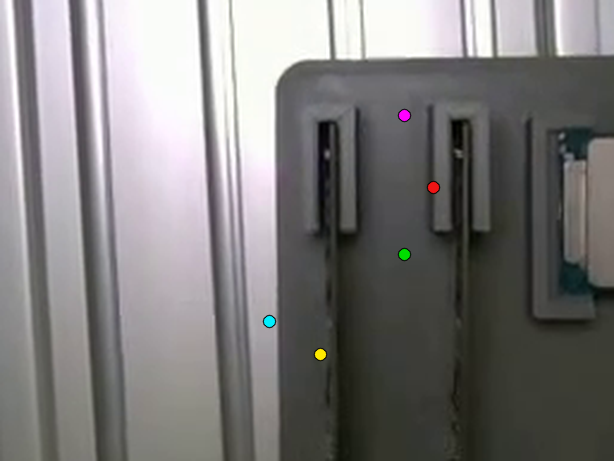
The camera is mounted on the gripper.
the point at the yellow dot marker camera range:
27.9 centimeters
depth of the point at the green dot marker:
27.6 centimeters
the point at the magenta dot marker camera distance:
27.5 centimeters
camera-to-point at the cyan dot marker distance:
28.7 centimeters
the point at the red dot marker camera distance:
26.2 centimeters
